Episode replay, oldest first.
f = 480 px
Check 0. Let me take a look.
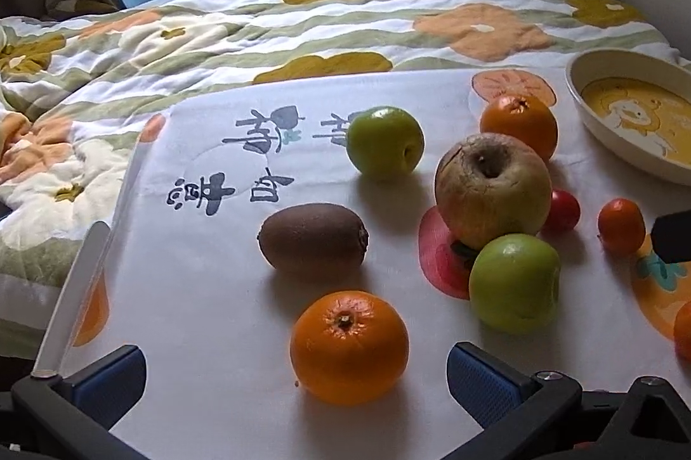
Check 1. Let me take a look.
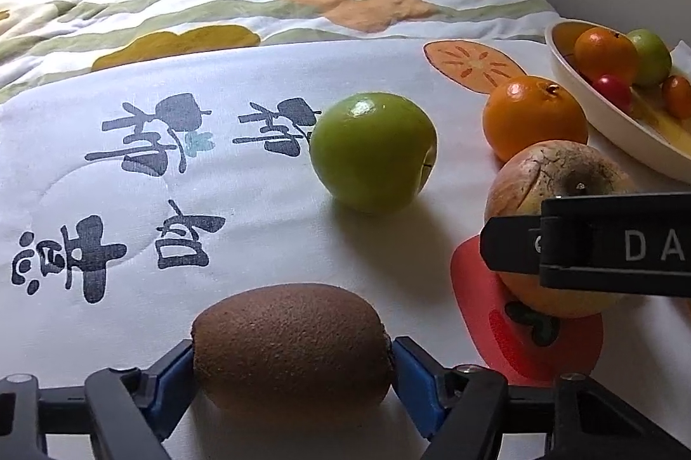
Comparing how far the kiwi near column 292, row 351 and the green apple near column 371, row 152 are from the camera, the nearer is the kiwi.
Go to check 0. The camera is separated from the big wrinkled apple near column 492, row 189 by 246 millimeters.
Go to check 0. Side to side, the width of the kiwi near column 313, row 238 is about 65 millimeters.
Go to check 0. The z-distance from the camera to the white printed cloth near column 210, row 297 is 295 millimeters.
